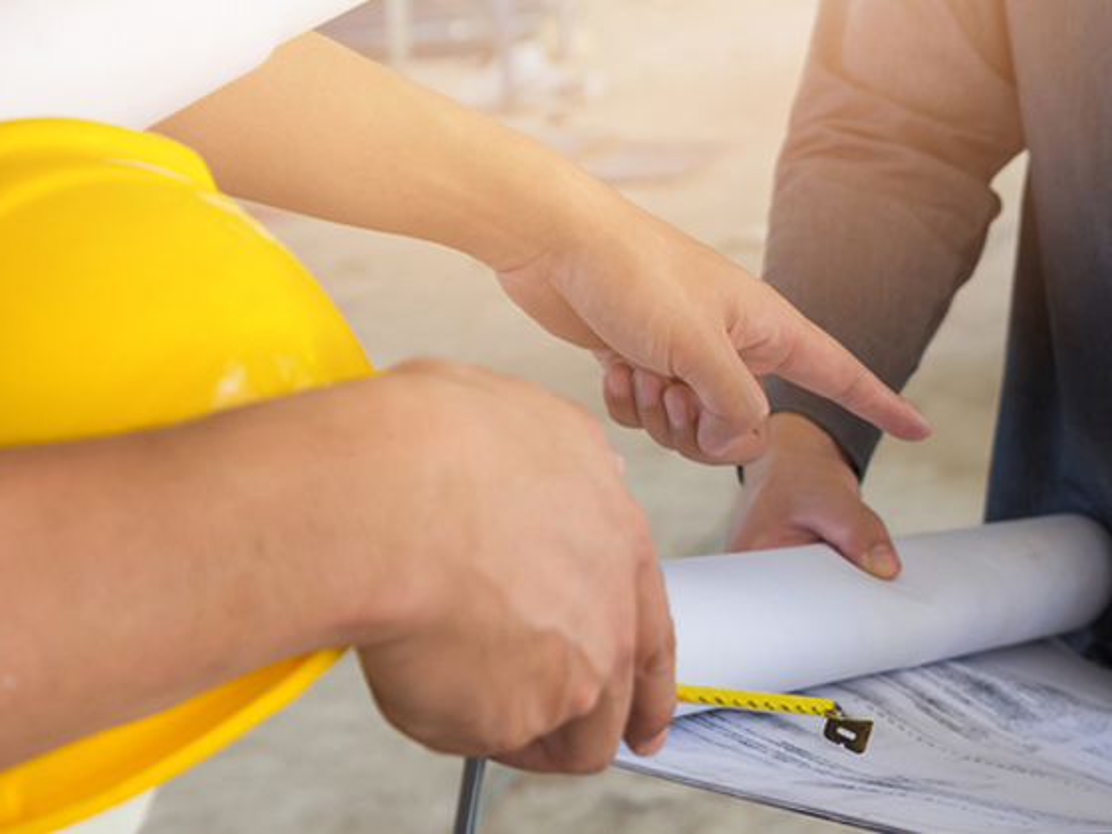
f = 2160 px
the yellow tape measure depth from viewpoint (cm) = 92.1
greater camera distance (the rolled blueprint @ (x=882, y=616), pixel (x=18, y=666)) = rolled blueprint @ (x=882, y=616)
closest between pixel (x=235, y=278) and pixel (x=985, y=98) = pixel (x=235, y=278)
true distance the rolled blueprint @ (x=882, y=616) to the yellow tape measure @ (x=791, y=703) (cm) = 10.0
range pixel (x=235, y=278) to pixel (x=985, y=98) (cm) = 71.3
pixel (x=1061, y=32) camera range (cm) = 117.9
